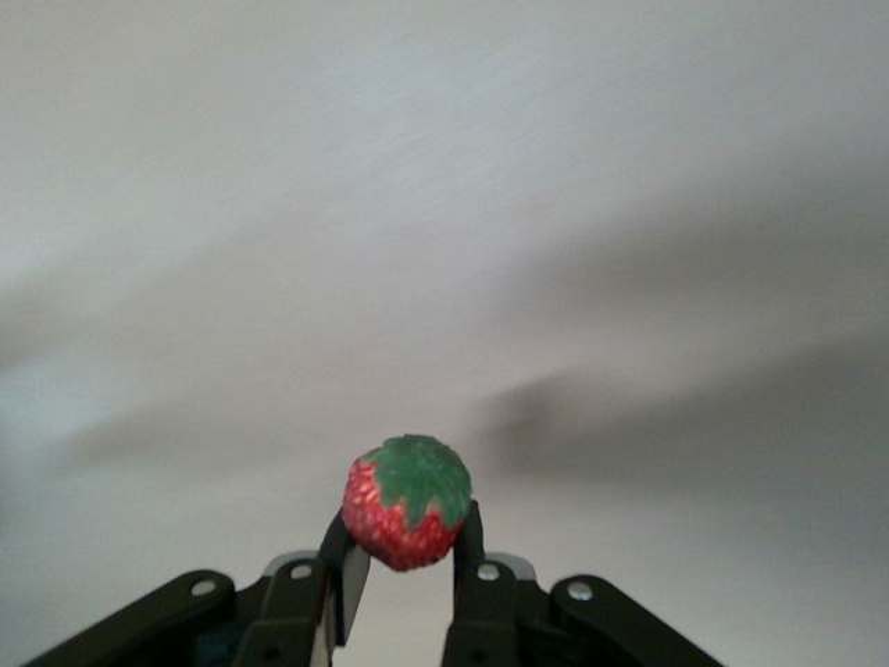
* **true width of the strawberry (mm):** 32
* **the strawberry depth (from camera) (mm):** 131
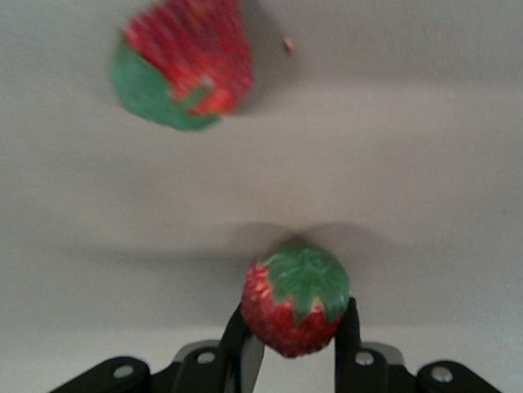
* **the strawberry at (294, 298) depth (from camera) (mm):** 132
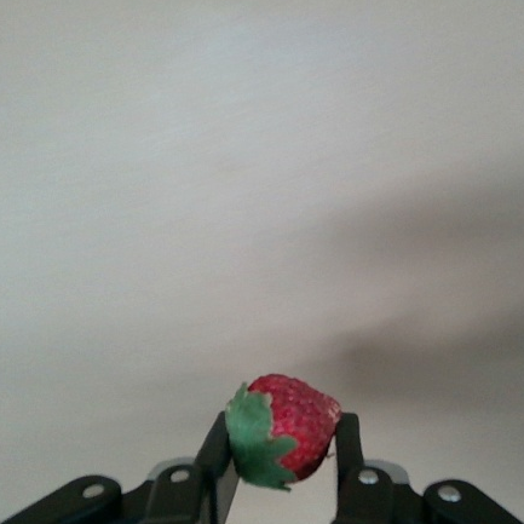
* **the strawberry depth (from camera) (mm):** 134
